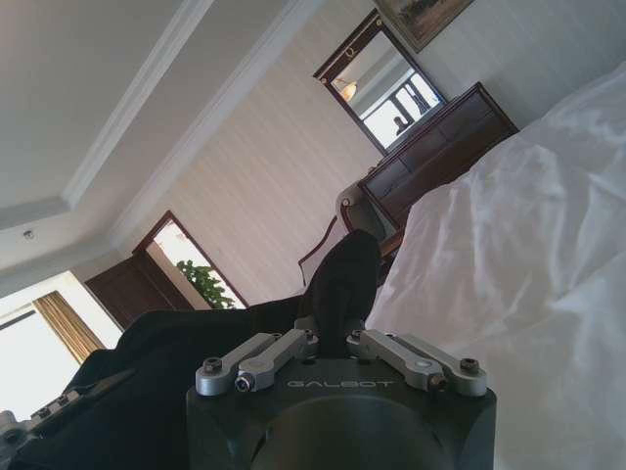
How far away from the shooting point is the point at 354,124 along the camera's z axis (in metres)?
3.512

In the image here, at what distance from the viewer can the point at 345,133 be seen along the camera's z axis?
140.55 inches

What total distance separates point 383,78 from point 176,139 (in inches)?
85.02

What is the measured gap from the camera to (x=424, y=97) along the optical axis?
3.220 metres

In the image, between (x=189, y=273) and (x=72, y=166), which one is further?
(x=189, y=273)

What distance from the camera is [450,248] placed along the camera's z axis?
2.654 feet

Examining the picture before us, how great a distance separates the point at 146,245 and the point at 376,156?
309.3 cm

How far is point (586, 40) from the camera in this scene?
276.4 centimetres

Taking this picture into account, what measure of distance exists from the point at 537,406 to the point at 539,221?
0.380m

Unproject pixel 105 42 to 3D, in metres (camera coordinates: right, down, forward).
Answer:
(-1.295, -1.244, 2.406)

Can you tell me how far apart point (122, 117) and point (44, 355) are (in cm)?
301.3

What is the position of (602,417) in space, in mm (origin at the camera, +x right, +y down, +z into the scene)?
(206, 126, 268)

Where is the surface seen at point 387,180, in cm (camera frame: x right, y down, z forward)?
(63.5, -47.0, 310.5)

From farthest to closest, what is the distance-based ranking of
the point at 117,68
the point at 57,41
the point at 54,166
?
1. the point at 54,166
2. the point at 117,68
3. the point at 57,41

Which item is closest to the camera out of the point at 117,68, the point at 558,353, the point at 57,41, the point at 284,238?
the point at 558,353

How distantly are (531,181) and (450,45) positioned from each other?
9.174ft

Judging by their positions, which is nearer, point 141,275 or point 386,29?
point 386,29

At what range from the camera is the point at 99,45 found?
239.0 cm

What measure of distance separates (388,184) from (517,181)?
7.499 feet

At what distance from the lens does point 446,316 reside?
1.879ft

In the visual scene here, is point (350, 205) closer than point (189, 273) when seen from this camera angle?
Yes

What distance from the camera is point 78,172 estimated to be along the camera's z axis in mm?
3407

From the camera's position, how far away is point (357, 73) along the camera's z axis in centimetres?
333.7
